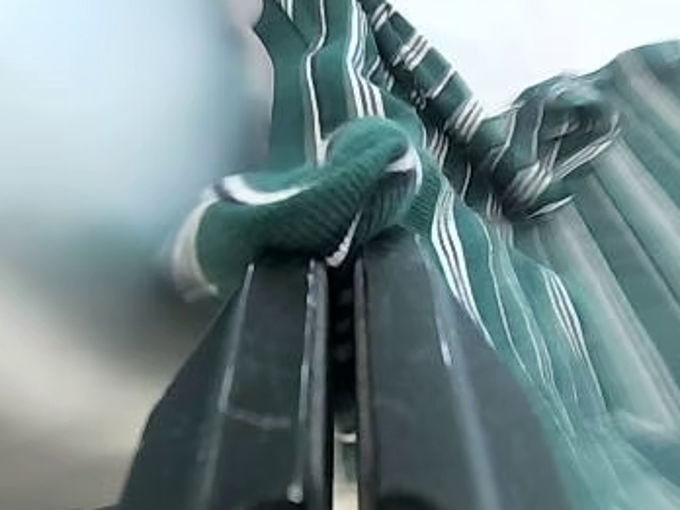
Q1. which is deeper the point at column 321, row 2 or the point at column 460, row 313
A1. the point at column 321, row 2

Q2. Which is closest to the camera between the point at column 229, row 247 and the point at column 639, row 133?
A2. the point at column 229, row 247

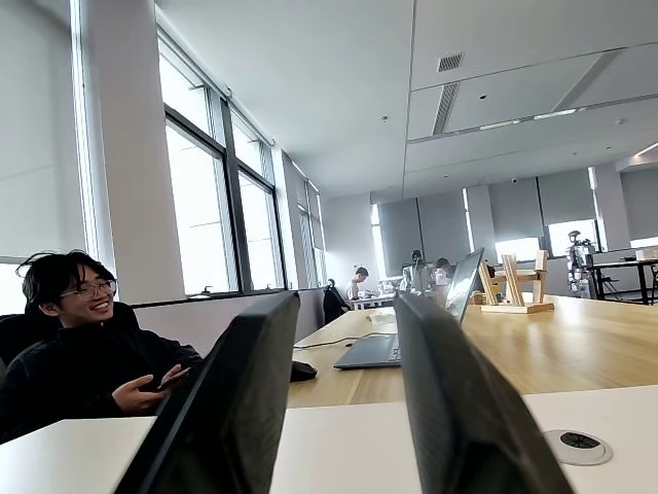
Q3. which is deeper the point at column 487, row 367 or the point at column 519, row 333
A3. the point at column 519, row 333

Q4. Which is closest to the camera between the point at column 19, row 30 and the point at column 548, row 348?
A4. the point at column 548, row 348

